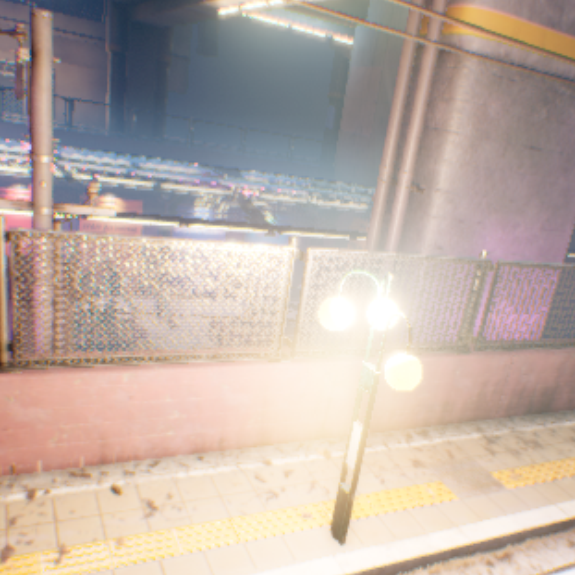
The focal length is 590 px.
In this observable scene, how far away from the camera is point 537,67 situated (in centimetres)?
823

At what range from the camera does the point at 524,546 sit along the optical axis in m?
5.52

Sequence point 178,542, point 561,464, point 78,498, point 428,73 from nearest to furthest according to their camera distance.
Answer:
point 178,542
point 78,498
point 561,464
point 428,73

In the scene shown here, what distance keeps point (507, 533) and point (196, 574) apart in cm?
301

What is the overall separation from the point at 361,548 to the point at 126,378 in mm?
2626

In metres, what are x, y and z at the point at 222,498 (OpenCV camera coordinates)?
(-0.59, 2.00, 5.50)

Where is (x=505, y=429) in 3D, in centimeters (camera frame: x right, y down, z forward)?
(296, 194, 755)

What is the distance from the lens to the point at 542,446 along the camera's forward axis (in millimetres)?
7221

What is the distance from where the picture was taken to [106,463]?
18.9 ft

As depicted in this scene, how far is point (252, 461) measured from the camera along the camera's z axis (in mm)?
6138

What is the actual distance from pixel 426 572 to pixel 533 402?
3.80m

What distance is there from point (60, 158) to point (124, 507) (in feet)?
55.6

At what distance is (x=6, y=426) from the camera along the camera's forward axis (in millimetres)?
5300

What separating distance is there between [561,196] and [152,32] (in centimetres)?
3073

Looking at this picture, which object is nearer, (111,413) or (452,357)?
(111,413)

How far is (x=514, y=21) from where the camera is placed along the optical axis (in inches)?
308

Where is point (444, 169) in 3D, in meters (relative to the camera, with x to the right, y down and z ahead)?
(2.24, -1.62, 8.28)

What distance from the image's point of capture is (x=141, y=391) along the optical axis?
18.6ft

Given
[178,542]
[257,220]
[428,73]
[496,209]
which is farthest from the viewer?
[257,220]

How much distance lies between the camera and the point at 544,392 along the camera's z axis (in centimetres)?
799

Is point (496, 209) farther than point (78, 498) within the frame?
Yes

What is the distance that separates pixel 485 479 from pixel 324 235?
1113 cm

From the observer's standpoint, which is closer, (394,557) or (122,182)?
(394,557)
